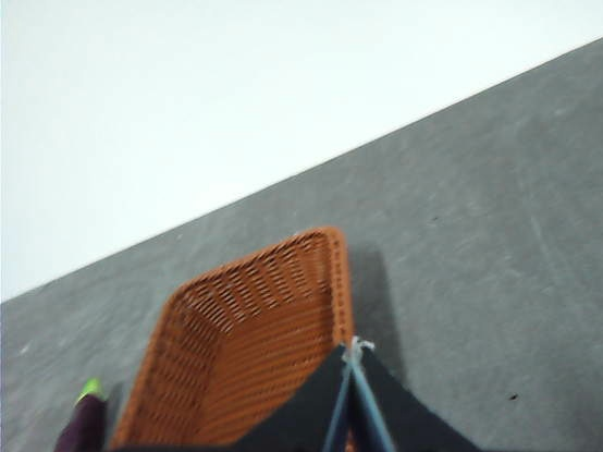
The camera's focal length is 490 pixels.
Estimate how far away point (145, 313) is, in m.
0.612
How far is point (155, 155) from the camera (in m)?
0.732
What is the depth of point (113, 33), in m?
0.628
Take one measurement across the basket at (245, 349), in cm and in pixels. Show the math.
Physical span ≈ 22.1 cm
Edge pixels: (111, 441), (346, 254)
Apparent span = √((346 − 111)² + (441 − 254)²) = 300 px
